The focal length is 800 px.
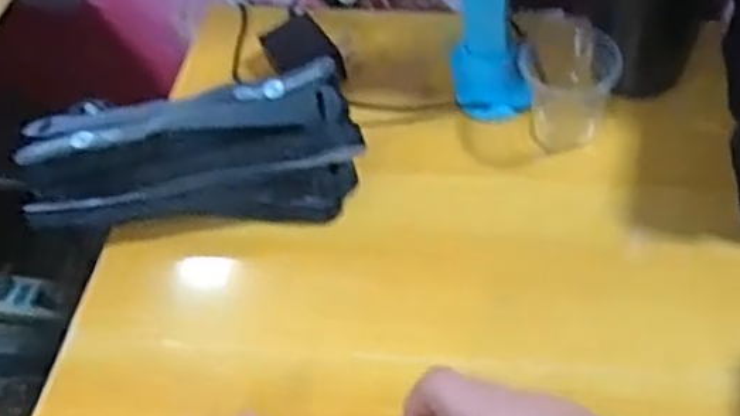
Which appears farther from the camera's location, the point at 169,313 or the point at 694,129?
the point at 694,129

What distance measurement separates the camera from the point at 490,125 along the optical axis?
56.5cm

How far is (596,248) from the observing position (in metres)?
0.493

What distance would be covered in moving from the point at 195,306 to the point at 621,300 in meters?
0.253

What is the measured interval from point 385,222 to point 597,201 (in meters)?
0.141

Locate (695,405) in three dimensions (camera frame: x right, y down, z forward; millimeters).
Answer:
(181, 110, 421)

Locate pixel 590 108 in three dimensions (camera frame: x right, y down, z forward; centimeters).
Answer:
(15.3, -6.9, 53.2)

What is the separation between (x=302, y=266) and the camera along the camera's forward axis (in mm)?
504

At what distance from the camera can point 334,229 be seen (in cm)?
52.1

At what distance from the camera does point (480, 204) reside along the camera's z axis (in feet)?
1.731

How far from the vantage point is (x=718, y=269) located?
0.460 meters

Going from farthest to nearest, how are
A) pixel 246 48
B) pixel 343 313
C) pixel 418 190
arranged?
pixel 246 48, pixel 418 190, pixel 343 313

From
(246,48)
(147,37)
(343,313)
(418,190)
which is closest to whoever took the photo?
(343,313)

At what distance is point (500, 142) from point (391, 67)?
0.387 feet

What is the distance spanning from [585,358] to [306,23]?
33.3 cm

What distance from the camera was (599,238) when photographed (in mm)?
497

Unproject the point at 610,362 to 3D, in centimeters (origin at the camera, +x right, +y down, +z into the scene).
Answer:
(14.1, 9.0, 44.9)

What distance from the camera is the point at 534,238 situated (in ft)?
1.665

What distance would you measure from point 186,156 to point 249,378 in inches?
6.04

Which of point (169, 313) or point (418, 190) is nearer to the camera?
point (169, 313)

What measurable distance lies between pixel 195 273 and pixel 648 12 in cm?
34.0

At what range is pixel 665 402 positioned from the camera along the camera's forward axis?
0.427 m

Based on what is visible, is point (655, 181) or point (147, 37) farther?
point (147, 37)
